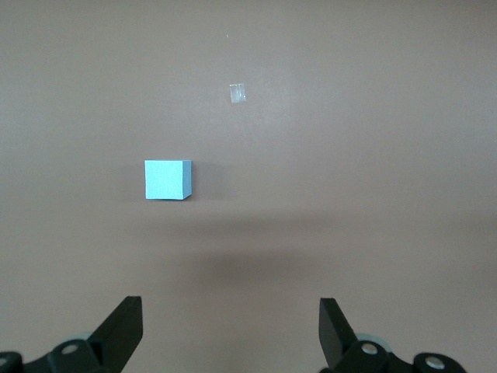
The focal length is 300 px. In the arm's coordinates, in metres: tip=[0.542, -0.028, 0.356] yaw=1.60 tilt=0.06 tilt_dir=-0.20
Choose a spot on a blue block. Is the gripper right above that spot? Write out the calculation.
Blue block: at (168, 178)
Spot straight below the gripper: (247, 195)
Offset right in the image ≈ -0.120 m
Offset up in the image ≈ 0.041 m
Image right, in the arm's axes = (cos(yaw), sin(yaw)) = (cos(1.60), sin(1.60)) = (-0.029, 1.000)
Image up, in the arm's axes = (-sin(yaw), cos(yaw)) = (-1.000, -0.029)
Move = offset right * image right + offset up * image up = -0.120 * (-0.029, 1.000) + 0.041 * (-1.000, -0.029) = (-0.038, -0.121) m
Target = tip + move = (0.542, -0.028) + (-0.038, -0.121) = (0.504, -0.149) m
Length of the move = sqrt((-0.038)^2 + (-0.121)^2) = 0.127 m
Lined up (within 0.02 m)? 0.127 >= 0.02, so no
